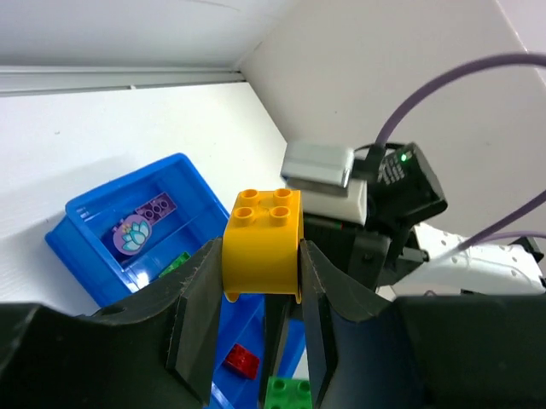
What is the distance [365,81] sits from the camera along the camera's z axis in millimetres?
832

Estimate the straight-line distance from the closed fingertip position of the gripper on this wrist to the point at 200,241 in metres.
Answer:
0.413

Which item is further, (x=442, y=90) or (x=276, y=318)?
(x=442, y=90)

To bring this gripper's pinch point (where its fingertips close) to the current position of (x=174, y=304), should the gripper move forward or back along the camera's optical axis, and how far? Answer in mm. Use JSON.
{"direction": "back", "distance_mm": 71}

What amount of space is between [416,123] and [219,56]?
0.517m

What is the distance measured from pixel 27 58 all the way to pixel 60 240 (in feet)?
0.951

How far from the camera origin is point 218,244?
13.5cm

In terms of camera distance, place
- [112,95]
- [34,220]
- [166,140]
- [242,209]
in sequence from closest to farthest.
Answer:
[242,209], [34,220], [112,95], [166,140]

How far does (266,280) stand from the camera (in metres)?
0.134

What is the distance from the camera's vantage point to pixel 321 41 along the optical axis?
84.3 cm

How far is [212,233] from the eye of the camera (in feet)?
1.733

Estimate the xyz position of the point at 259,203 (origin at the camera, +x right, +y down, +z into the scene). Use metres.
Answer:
(-0.008, -0.001, 0.154)

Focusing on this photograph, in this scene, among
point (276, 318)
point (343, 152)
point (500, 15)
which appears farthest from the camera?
point (500, 15)

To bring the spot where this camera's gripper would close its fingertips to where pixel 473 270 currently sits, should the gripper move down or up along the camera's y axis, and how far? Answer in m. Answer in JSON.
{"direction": "down", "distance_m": 0.056}

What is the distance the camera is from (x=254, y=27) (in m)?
0.811

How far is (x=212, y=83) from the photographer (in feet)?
2.669

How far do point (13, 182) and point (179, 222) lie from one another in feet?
0.717

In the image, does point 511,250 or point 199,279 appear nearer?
point 199,279

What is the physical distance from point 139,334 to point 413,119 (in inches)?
34.36

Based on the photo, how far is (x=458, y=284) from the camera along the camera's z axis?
0.391 metres

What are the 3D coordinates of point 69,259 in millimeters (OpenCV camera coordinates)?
(-239, 63, 383)

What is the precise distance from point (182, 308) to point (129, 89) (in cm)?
62.2

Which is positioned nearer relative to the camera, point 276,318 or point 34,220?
point 276,318

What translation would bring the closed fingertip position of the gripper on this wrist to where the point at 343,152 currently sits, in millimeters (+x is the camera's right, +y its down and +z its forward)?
(47, -49, 49)

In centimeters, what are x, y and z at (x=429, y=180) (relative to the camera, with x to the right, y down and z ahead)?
(12.6, -2.0, 27.2)

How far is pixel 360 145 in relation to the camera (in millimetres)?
895

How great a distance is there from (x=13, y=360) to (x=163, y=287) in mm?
57
